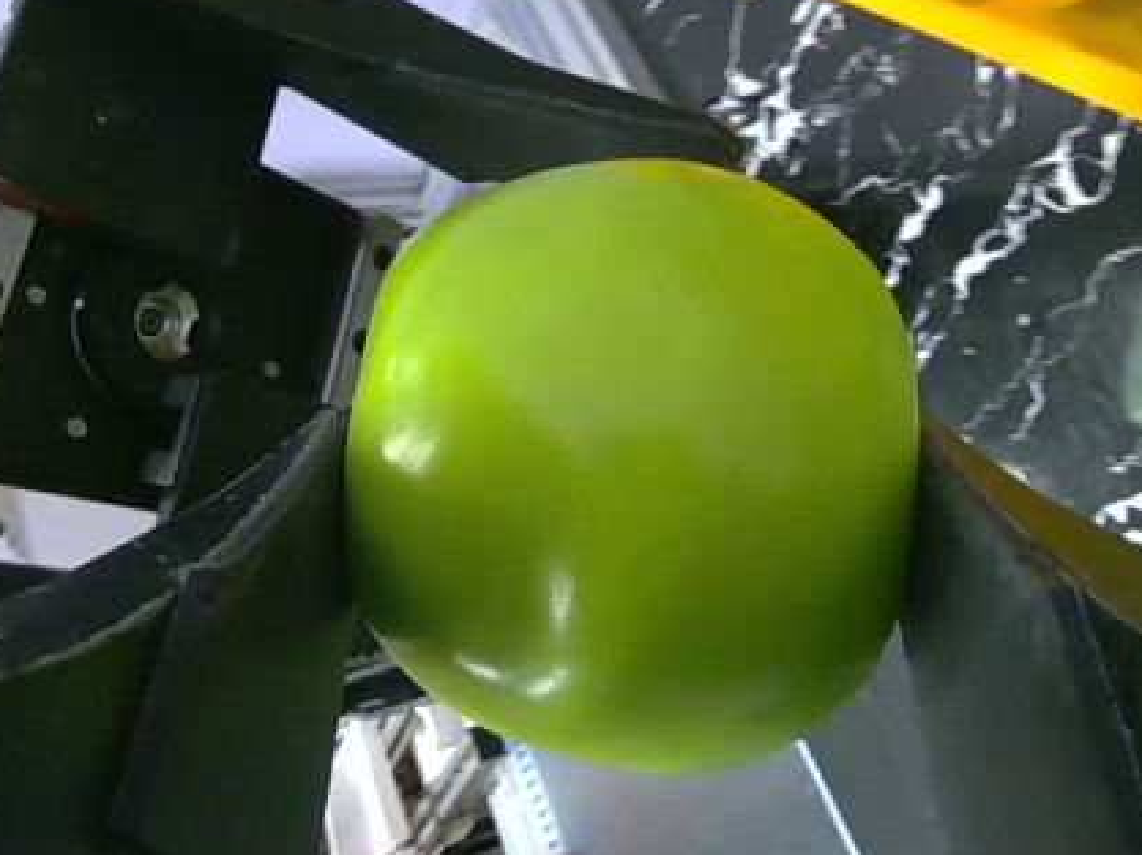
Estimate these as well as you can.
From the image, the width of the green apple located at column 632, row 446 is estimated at 0.06 m.
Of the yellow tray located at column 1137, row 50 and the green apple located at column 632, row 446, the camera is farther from the yellow tray.
